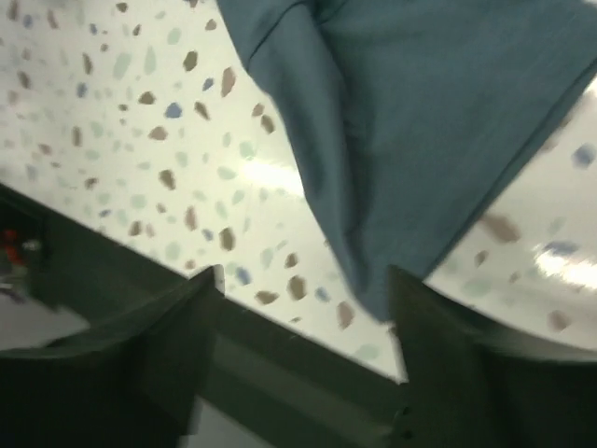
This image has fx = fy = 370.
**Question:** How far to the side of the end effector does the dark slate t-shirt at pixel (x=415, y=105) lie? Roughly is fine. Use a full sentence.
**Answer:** Seen from the wrist camera, the dark slate t-shirt is offset from the fingertips by 0.06 m right.

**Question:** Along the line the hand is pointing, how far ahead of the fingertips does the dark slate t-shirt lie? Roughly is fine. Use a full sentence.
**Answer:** Only counting the approach direction, the dark slate t-shirt is forward of the fingertip plane by 0.11 m.

